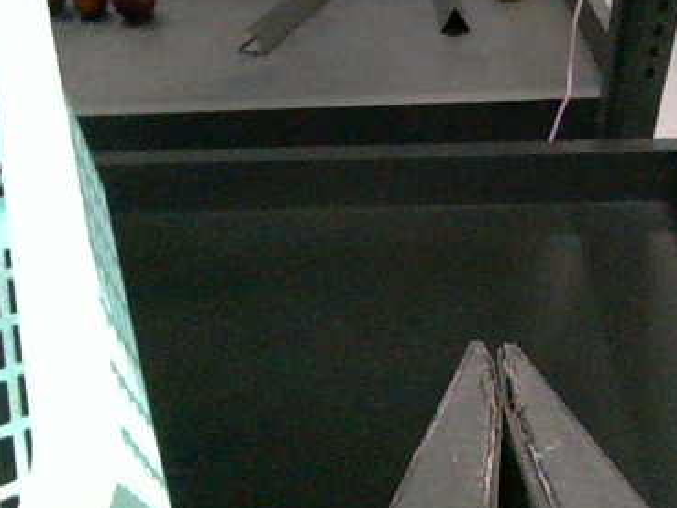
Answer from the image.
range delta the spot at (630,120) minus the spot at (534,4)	-47 centimeters
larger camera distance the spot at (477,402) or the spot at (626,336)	the spot at (626,336)
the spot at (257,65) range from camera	118 centimeters
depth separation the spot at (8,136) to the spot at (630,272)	53 centimeters
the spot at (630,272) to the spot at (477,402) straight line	71 centimeters
